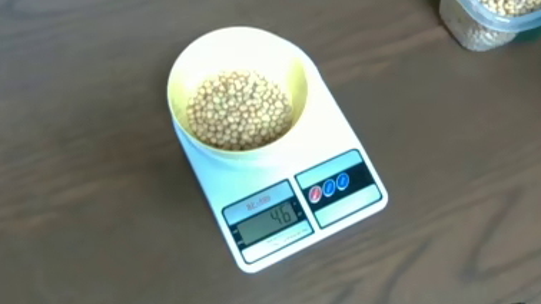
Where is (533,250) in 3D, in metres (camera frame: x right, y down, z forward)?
(0.247, 0.092, 0.424)

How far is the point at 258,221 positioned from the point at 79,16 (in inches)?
12.05

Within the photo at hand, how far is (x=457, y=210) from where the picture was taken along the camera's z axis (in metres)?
0.438

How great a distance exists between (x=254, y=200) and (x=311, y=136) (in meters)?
0.082

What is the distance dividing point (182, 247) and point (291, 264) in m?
0.099

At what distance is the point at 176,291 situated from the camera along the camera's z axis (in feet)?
1.320

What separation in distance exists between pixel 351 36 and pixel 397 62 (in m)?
0.058

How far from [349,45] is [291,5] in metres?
0.082

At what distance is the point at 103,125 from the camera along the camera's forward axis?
466 millimetres

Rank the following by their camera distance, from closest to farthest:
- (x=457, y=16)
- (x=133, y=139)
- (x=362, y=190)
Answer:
(x=362, y=190) < (x=133, y=139) < (x=457, y=16)

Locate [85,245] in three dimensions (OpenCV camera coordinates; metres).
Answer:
(-0.166, 0.084, 0.417)

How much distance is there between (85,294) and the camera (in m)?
0.400

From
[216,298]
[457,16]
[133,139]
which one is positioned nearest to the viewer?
[216,298]

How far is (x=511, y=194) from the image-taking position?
446 mm

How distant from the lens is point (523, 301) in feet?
1.327

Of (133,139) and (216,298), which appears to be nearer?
(216,298)

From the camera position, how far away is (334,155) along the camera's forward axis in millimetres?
436

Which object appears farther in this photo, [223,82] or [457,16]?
[457,16]

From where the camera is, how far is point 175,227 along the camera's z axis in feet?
1.396

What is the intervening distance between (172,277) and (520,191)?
343 mm

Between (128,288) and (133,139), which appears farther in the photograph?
(133,139)

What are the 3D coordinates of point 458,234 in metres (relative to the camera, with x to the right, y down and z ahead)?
(0.177, 0.078, 0.429)

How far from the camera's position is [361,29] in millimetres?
522
